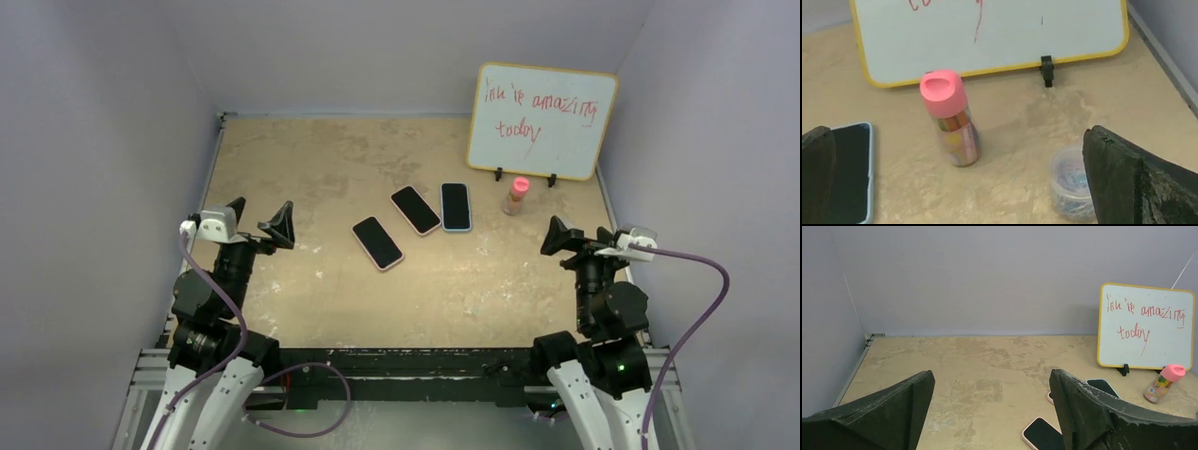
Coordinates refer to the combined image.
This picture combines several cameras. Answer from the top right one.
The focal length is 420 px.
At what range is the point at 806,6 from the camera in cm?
70.4

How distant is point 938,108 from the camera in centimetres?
40.5

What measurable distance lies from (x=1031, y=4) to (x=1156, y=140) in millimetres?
218

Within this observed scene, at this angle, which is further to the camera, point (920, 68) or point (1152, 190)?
point (920, 68)

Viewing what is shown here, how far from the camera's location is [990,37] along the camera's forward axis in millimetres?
542

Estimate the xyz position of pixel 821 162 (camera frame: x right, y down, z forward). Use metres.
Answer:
(-0.058, 0.016, 0.131)

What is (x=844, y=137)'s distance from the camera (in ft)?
1.732

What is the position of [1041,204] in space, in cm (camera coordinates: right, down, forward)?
(4.1, 9.7, 45.0)

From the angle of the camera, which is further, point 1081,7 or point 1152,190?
point 1081,7

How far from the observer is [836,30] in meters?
0.703

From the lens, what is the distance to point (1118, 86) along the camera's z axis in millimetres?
539

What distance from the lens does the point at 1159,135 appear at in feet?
1.591

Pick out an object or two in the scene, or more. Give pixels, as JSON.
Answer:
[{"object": "small clear tub", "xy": [1071, 182]}]

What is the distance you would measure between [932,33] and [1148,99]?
0.280m

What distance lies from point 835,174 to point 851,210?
0.191ft

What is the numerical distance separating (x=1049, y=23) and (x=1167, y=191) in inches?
18.05

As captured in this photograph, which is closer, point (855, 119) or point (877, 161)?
point (877, 161)

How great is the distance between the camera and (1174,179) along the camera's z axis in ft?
0.322
